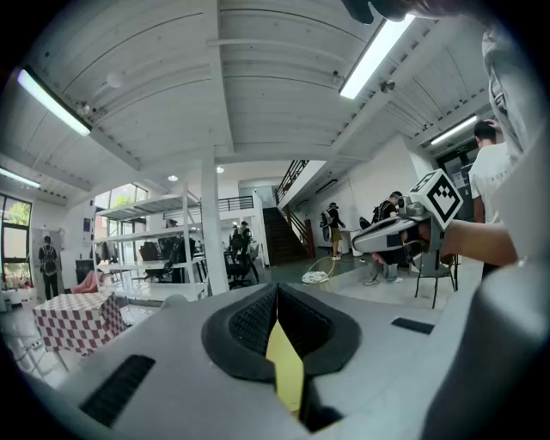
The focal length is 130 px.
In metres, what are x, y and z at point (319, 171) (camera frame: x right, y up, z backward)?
(1.088, 1.212, -3.098)

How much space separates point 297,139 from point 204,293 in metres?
2.906

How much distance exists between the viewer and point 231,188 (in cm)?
694.7

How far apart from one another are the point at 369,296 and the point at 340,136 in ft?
9.305

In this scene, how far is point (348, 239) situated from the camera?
3.710 m

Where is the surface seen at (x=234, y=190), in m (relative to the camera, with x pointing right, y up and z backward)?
(-2.375, 1.611, -6.983)

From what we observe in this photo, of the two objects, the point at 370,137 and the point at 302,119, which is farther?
the point at 370,137

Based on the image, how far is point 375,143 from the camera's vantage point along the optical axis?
2240 millimetres

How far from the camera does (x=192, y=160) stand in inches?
73.80

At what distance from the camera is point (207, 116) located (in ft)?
4.455

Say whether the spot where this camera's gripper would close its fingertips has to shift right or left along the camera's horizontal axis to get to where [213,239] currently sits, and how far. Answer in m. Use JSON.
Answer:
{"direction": "left", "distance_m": 0.918}

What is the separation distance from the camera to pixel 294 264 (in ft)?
11.434

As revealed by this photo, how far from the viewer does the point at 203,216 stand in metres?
1.767

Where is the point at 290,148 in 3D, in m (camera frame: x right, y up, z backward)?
(0.250, 1.311, -2.213)

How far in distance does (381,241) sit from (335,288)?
8.027ft

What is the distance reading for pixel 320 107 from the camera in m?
1.463

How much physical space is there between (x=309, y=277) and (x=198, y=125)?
282.5 centimetres

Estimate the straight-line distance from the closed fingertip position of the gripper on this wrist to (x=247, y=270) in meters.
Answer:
2.268

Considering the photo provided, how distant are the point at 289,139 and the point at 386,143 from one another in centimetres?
225.2

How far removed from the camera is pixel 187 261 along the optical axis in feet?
4.117

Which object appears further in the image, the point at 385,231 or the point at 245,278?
the point at 245,278

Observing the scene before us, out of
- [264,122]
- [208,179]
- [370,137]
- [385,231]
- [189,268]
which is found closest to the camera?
[385,231]

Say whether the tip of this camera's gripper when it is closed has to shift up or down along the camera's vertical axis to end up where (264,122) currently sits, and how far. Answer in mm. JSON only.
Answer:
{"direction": "up", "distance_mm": 1498}

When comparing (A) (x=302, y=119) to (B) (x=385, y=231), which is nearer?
(B) (x=385, y=231)

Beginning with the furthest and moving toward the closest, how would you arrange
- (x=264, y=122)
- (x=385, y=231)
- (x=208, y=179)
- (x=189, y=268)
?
(x=208, y=179) > (x=264, y=122) > (x=189, y=268) > (x=385, y=231)

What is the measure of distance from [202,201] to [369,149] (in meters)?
3.734

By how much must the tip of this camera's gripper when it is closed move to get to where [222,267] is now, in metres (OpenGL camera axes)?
(-0.805, -0.664, -1.642)
